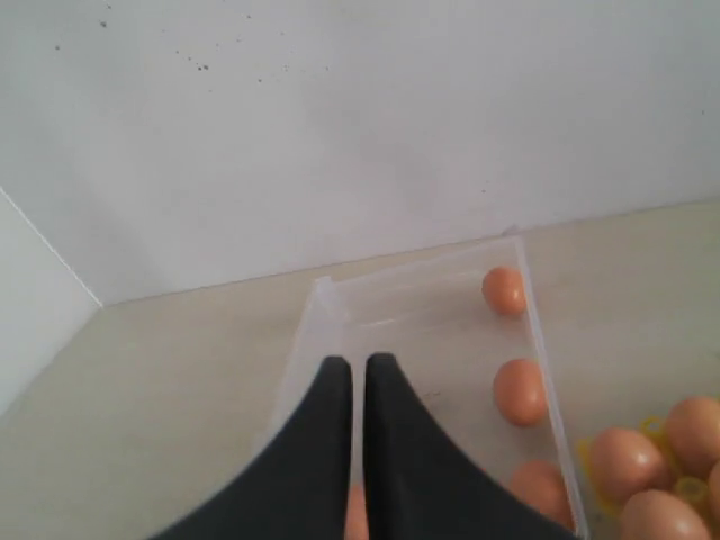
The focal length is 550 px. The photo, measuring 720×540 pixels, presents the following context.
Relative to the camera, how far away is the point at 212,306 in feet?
2.820

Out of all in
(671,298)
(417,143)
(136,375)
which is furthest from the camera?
(136,375)

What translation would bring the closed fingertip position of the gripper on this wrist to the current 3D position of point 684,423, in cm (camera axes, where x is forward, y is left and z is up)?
(20.9, -19.2, -7.2)

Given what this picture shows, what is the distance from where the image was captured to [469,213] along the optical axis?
0.670 metres

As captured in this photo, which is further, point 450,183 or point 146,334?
point 146,334

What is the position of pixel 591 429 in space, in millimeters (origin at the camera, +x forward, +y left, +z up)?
(419, -174, -137)

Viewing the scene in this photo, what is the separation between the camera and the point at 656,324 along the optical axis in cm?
47.4

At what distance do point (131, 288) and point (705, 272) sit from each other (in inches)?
33.62

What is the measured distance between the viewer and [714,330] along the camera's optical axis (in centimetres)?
44.4

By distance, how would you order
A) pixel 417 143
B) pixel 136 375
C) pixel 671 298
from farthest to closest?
1. pixel 136 375
2. pixel 417 143
3. pixel 671 298

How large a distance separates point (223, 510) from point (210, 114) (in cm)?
67.4

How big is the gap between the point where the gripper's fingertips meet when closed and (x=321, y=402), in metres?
0.027

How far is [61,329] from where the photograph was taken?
39.18 inches

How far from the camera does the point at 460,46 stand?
0.545 m

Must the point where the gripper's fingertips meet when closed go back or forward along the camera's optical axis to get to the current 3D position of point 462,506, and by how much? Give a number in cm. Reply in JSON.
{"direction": "back", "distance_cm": 5.5}

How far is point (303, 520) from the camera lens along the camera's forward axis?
6.2 centimetres

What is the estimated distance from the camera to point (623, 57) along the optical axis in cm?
50.9

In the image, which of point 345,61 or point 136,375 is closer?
point 345,61

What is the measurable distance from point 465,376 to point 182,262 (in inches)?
21.26

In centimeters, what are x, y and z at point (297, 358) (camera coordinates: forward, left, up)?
(59.8, 6.6, -12.1)

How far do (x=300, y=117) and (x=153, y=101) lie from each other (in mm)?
200

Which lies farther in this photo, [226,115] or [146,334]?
[146,334]

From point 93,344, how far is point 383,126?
0.638 meters

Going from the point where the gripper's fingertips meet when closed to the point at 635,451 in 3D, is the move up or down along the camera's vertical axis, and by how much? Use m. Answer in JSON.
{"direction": "down", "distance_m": 0.088}

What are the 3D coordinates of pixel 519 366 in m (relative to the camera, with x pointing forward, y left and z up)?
(0.435, -0.126, -0.094)

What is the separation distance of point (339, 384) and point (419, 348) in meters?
0.482

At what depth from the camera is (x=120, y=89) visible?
70.8 centimetres
